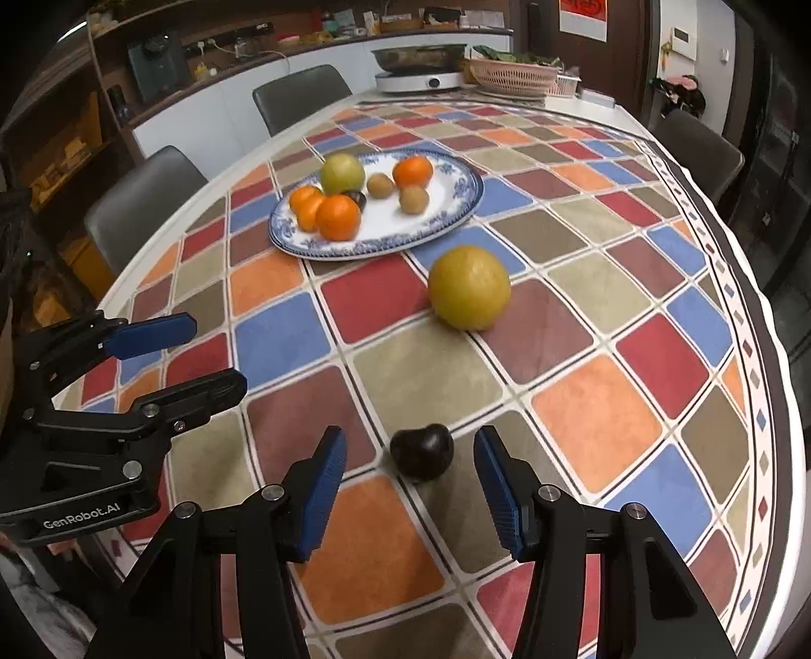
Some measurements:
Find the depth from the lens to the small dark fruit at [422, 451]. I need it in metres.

0.135

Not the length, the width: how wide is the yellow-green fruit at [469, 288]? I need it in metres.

0.048

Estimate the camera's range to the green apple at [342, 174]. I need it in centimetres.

27.7

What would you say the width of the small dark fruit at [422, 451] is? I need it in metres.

0.029

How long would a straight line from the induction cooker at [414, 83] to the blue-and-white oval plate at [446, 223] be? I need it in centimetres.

65.5

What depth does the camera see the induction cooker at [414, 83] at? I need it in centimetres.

57.0

